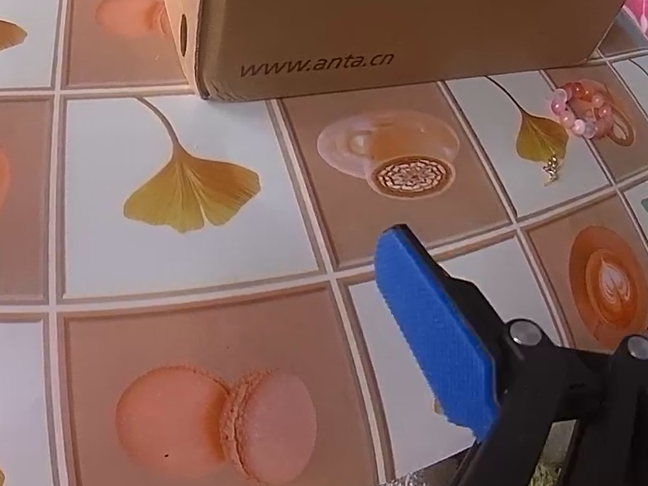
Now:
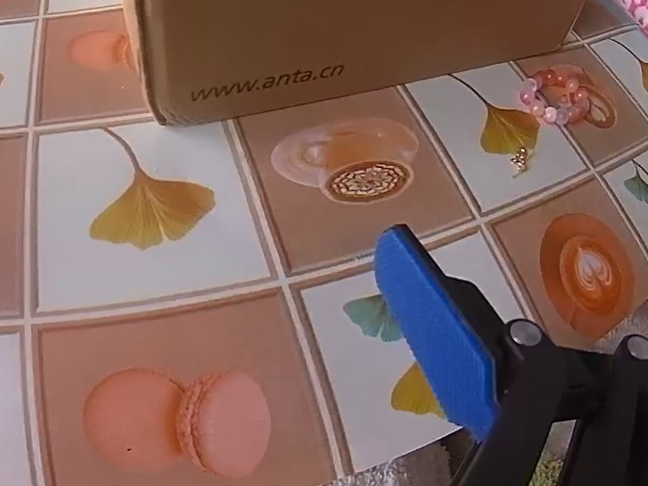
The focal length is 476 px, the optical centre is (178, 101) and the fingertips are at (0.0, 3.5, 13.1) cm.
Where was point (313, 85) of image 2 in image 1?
[361, 72]
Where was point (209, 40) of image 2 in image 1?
[271, 12]
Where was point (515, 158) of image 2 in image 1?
[547, 166]
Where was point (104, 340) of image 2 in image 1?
[139, 332]
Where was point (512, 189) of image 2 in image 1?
[544, 196]
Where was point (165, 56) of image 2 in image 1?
[222, 24]
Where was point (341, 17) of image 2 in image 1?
[402, 4]
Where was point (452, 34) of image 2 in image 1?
[497, 37]
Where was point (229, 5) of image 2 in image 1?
out of view
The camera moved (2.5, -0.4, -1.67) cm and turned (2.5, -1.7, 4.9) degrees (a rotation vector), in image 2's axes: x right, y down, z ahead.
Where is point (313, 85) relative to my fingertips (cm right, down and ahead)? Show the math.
In image 1: (361, 72)
Lens distortion: too large to triangulate
Depth by eye ≈ 22.5 cm
Right of the camera ≈ 6.6 cm
Down from the camera ≈ -0.8 cm
Offset = (right, down, depth) - fingertips = (6.6, -0.8, 22.5) - (0.0, 3.5, 13.1) = (6.6, -4.3, 9.4) cm
If I closed now, would that point be between the fingertips? no
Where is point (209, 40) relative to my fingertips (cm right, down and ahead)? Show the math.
In image 1: (271, 12)
Lens distortion: small
Without the rotation = (271, 12) rotated by (-2.5, 1.7, -4.9) degrees = (278, 25)
Disparity in x = 278 - 209 = 69 px
Pixels from centre = 278 - 178 = 100 px
Depth = (focal length · move right - pixels from centre · move ahead) / disparity = (476 · 2.5 - 100 · (-1.67)) / 69 = (1190 - (-167)) / 69 = 1357 / 69 = 19.7 cm
Right of the camera = (x - centre x) · depth / focal length = (209 - 178) · 19.7 / 476 = 1.3 cm
Down from the camera = (y - centre y) · depth / focal length = (40 - 101) · 19.7 / 476 = -2.5 cm
Offset = (right, down, depth) - fingertips = (1.3, -2.5, 19.7) - (0.0, 3.5, 13.1) = (1.3, -6.0, 6.6) cm
If I closed now, would that point be between the fingertips? no
